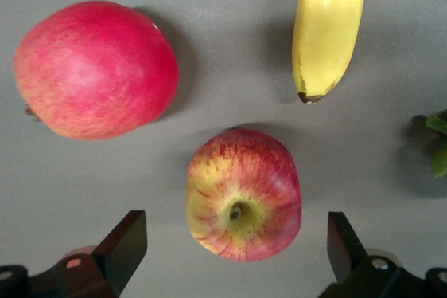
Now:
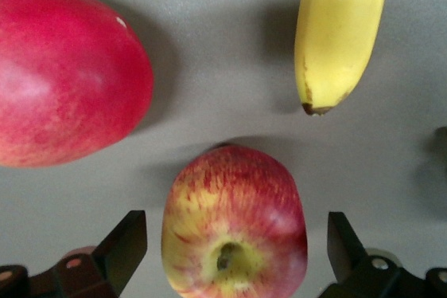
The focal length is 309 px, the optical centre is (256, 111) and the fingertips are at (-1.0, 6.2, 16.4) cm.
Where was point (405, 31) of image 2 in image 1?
[384, 35]
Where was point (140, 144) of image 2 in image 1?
[165, 128]
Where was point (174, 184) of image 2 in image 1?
[195, 156]
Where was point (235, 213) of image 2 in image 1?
[244, 174]
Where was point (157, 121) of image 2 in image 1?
[180, 109]
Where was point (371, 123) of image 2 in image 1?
[357, 112]
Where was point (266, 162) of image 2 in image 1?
[268, 140]
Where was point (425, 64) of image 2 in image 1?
[401, 62]
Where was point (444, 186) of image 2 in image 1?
[421, 166]
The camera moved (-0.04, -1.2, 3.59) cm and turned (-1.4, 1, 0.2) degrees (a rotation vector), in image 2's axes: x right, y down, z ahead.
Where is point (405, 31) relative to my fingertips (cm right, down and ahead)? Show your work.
Match in image 1: (384, 35)
Lens distortion: small
With the camera's turn undone = (384, 35) rotated by (1.4, -1, -0.2) degrees = (378, 27)
Disparity in x = 378 - 405 = -27 px
Pixels from centre = 378 - 256 = 122 px
Depth = (focal length · move right - pixels from centre · move ahead) / disparity = (309 · (-0.04) - 122 · 3.59) / (-27) = (-12.36 - 437.98) / (-27) = -450.34 / (-27) = 16.7 cm
Right of the camera = (x - centre x) · depth / focal length = (405 - 256) · 16.7 / 309 = 8.1 cm
Down from the camera = (y - centre y) · depth / focal length = (31 - 111) · 16.7 / 309 = -4.3 cm
Offset = (right, down, depth) - fingertips = (8.1, -4.3, 16.7) - (-1.0, 6.2, 16.4) = (9.1, -10.5, 0.3) cm
Between the fingers? no
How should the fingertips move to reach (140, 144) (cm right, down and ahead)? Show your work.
Match in image 1: (165, 128)
Lens distortion: small
With the camera's turn undone = (165, 128) rotated by (1.4, -1, -0.2) degrees = (159, 121)
Disparity in y = 121 - 144 = -23 px
Pixels from centre = 121 - 111 = 10 px
Depth = (focal length · move down - pixels from centre · move ahead) / disparity = (309 · (-1.2) - 10 · 3.59) / (-23) = (-370.8 - 35.9) / (-23) = -406.7 / (-23) = 17.7 cm
Right of the camera = (x - centre x) · depth / focal length = (140 - 256) · 17.7 / 309 = -6.6 cm
Down from the camera = (y - centre y) · depth / focal length = (144 - 111) · 17.7 / 309 = 1.9 cm
Offset = (right, down, depth) - fingertips = (-6.6, 1.9, 17.7) - (-1.0, 6.2, 16.4) = (-5.6, -4.3, 1.3) cm
Between the fingers? no
